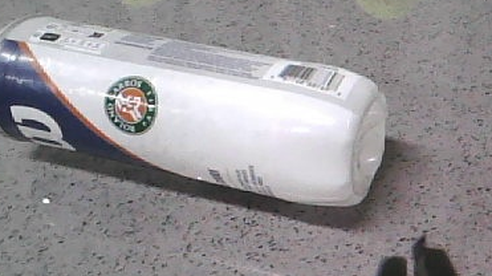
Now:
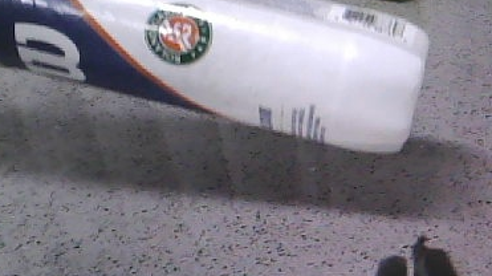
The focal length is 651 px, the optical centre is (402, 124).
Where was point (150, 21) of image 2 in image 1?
moved
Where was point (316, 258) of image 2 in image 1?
[309, 252]
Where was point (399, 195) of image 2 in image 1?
[396, 182]
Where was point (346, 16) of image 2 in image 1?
moved
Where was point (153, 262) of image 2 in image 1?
[139, 257]
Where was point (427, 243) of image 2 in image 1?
[426, 240]
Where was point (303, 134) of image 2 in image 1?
moved
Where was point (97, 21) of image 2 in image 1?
moved
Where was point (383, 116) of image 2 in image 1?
moved
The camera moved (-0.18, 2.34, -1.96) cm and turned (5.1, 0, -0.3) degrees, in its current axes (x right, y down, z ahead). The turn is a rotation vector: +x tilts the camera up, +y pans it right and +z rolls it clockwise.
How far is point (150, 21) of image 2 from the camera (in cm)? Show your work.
Match in image 1: it moved, so can't triangulate
Depth ≈ 29.2 cm
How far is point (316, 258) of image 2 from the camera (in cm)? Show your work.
Match in image 1: (309, 252)
Lens distortion: small
Without the rotation = (309, 252) rotated by (-5.1, 0, 0.3) degrees = (306, 313)
Parallax in y = 313 - 258 = 55 px
Pixels from centre = 313 - 124 = 189 px
Depth = (focal length * move down - pixels from centre * move ahead) / parallax = (651 * 2.34 - 189 * (-1.96)) / 55 = (1523.34 - (-370.44)) / 55 = 1893.78 / 55 = 34.4 cm
